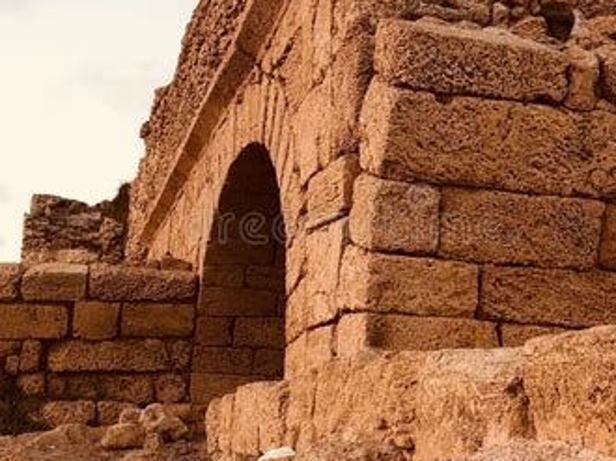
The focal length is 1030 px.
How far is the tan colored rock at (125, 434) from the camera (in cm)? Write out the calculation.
Edge pixels: (100, 439), (145, 435)
Physical size ≈ 35.2 cm
Size in the image = √((145 − 100)² + (439 − 435)²) = 45 px
Distance = focal length × physical size / size in the image = 1030 × 35.2 / 45 = 805.7 cm
